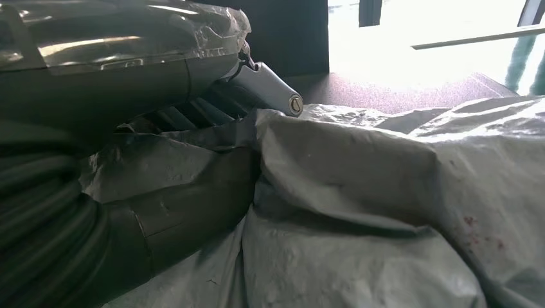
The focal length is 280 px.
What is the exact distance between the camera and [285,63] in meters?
0.337

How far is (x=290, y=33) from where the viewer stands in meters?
0.317

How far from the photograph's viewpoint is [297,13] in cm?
30.5
